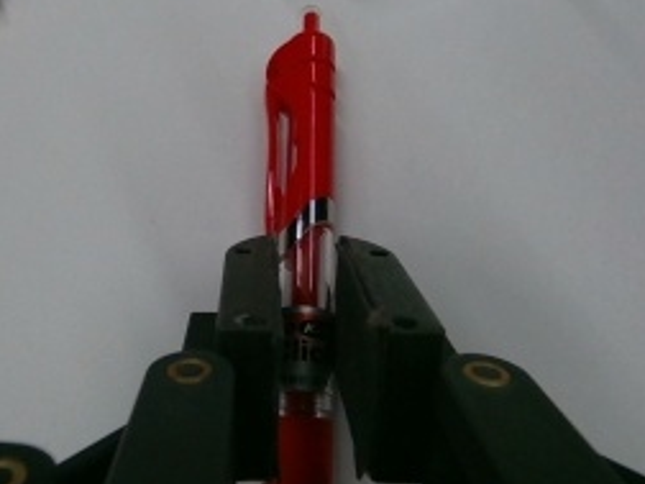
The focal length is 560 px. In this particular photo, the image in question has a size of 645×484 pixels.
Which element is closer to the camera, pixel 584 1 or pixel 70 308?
pixel 70 308

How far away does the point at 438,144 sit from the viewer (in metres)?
0.135

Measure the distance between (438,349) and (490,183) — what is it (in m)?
0.071

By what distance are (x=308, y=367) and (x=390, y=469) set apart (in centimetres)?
2.0

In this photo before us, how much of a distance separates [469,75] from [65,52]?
0.332 feet

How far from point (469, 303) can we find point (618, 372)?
0.032 meters

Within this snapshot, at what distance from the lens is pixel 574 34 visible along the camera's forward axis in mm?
154

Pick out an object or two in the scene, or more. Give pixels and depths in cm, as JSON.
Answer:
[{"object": "slim red plastic pen", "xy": [300, 152], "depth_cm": 10.0}]

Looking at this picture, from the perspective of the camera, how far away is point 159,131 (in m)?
0.126

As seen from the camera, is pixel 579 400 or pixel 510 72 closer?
pixel 579 400

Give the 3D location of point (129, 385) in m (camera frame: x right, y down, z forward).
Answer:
(-0.038, 0.028, 0.104)

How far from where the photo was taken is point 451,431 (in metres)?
0.065

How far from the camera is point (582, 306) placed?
125 mm

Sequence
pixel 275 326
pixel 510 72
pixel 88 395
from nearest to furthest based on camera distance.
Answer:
pixel 275 326, pixel 88 395, pixel 510 72

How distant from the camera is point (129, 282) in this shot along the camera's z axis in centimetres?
11.2

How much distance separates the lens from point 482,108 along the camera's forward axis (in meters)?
0.141

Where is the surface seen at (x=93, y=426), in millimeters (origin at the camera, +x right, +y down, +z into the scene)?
(-43, 35, 101)

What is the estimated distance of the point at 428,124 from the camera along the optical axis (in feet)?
0.450
